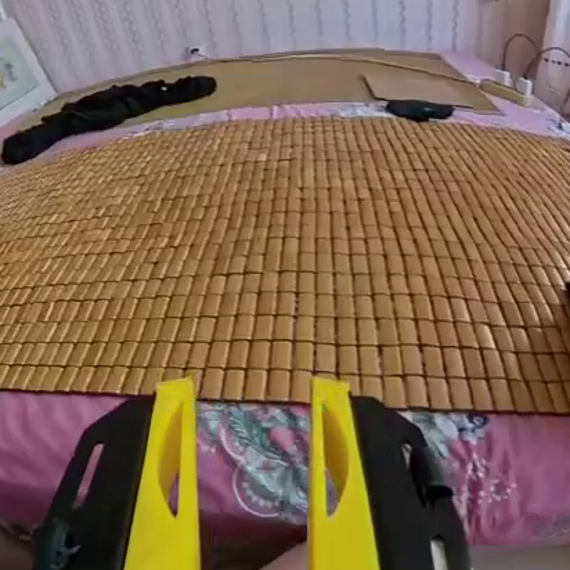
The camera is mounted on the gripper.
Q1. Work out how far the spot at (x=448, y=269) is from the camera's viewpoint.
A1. about 50.5 cm

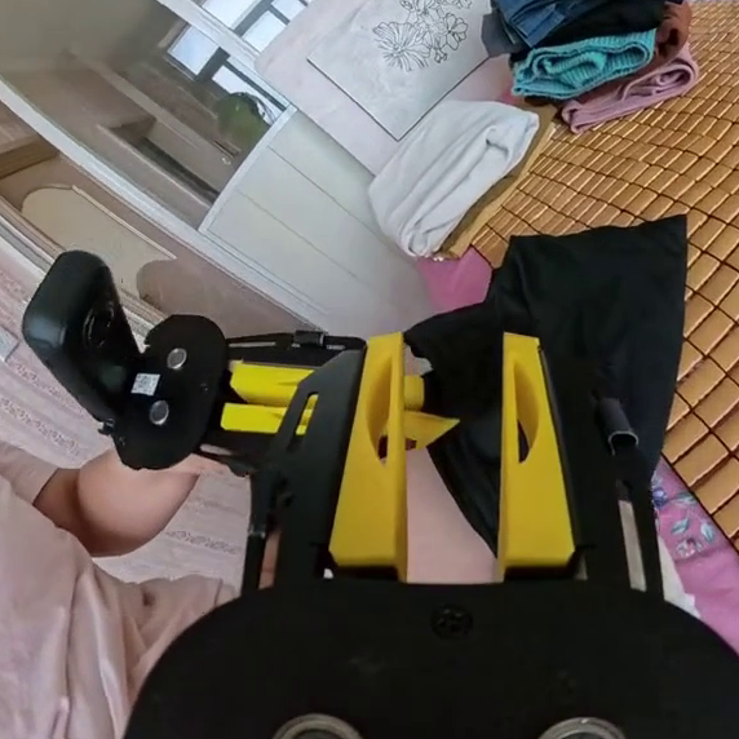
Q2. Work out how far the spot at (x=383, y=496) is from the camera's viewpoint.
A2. about 7.2 cm

